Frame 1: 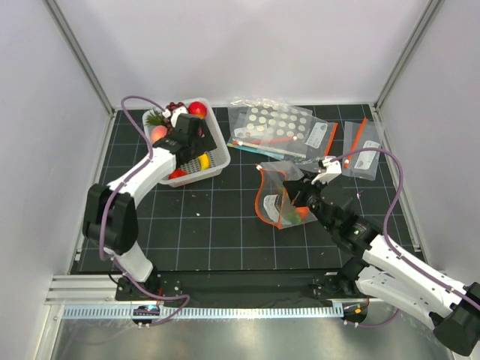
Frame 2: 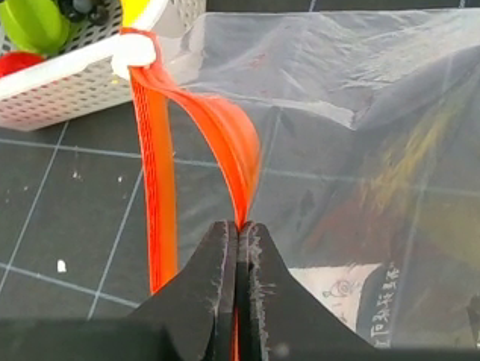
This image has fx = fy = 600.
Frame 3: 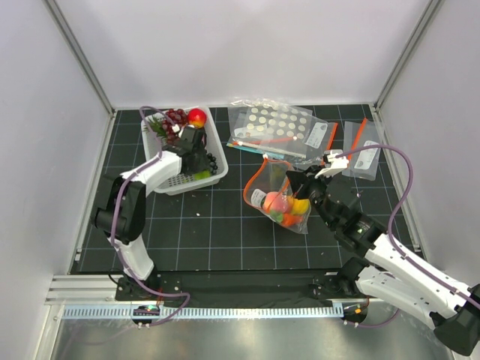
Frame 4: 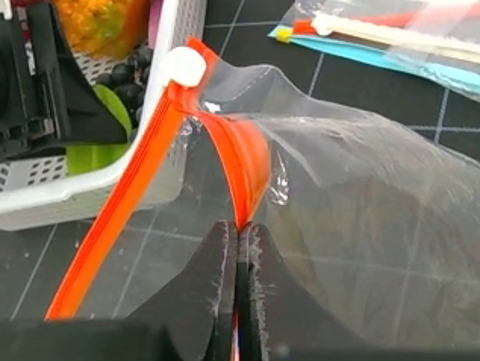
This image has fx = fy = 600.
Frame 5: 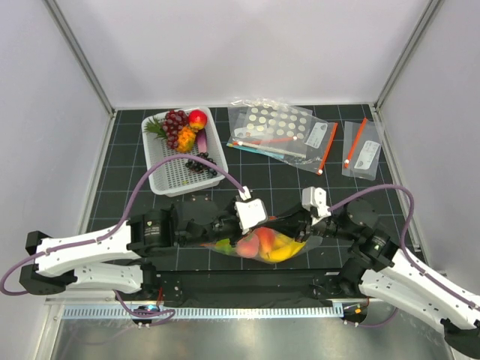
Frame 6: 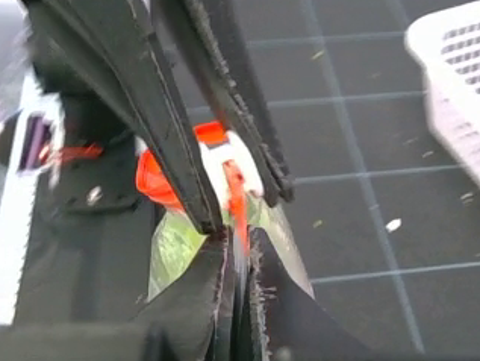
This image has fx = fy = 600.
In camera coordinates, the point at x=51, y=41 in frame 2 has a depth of 526 mm.
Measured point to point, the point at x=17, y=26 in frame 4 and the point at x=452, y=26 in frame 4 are 308 mm apart.
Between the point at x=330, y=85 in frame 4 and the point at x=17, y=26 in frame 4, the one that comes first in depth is the point at x=17, y=26 in frame 4.
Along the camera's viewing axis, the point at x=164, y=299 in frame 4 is 94 mm out.
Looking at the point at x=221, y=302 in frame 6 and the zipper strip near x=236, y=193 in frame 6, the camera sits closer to the point at x=221, y=302 in frame 6.
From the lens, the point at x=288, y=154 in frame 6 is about 553 mm away.
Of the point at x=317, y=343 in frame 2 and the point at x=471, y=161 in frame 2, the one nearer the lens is the point at x=317, y=343 in frame 2.
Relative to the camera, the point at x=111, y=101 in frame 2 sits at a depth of 486 mm.
